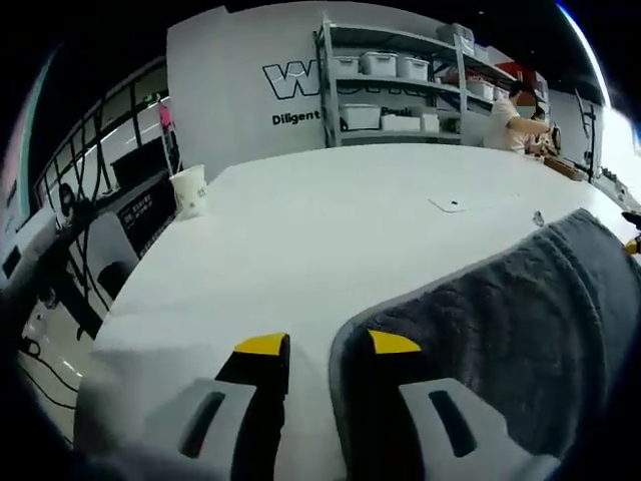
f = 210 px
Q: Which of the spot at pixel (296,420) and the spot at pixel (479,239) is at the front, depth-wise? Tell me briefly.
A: The spot at pixel (296,420), by the look of it.
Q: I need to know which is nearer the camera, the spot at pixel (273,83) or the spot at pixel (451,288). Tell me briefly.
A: The spot at pixel (451,288) is in front.
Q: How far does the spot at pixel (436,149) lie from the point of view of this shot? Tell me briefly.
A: I'd say 669 millimetres.
